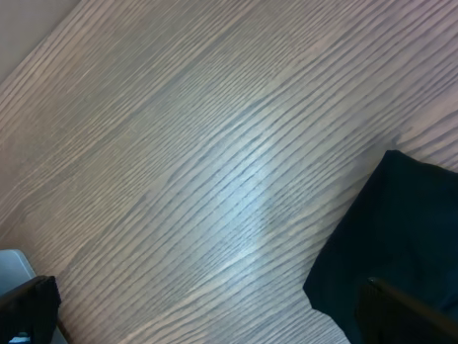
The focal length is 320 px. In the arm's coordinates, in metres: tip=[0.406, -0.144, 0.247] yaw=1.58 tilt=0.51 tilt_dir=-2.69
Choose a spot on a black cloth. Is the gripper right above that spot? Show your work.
Black cloth: pixel (422, 236)
Spot straight below the gripper: (263, 215)
Error right in the image ≈ 0.141 m
Error up in the image ≈ -0.012 m
Image right, in the arm's axes = (cos(yaw), sin(yaw)) = (cos(1.58), sin(1.58)) = (-0.009, 1.000)
Image up, in the arm's axes = (-sin(yaw), cos(yaw)) = (-1.000, -0.009)
Move = error right × image right + error up × image up = 0.141 × (-0.009, 1.000) + (-0.012) × (-1.000, -0.009) = (0.011, 0.141) m
New position = tip + move = (0.406, -0.144) + (0.011, 0.141) = (0.417, -0.003) m
Distance to move = √(0.011² + 0.141²) = 0.141 m
Lined up (within 0.02 m)? 0.141 ≥ 0.02, so no
